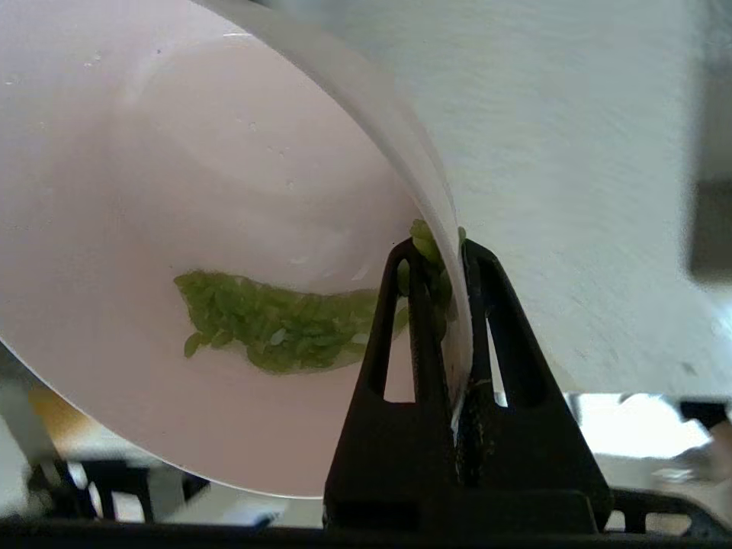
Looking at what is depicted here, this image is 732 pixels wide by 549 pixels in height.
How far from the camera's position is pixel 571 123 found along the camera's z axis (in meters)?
0.316

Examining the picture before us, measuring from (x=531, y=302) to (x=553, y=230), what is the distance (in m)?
0.059

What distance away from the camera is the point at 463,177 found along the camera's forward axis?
1.163 ft

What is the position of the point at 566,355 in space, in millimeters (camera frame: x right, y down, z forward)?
(159, 64, 378)

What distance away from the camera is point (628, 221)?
1.069ft

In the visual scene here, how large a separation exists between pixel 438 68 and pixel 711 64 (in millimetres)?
170

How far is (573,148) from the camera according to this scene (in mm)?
321

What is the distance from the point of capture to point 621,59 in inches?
11.50

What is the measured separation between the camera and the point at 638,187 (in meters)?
0.315

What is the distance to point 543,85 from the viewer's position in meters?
0.313

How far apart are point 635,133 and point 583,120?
1.32 inches

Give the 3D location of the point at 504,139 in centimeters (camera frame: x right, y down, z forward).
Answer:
(9.6, -9.3, 33.4)

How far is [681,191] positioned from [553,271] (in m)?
0.099

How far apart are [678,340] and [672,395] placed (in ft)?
0.160

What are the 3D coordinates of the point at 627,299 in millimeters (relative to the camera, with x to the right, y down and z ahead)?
(191, 18, 345)

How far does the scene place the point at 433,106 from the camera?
0.343 m

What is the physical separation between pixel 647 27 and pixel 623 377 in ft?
0.809

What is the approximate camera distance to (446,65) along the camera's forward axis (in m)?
0.330
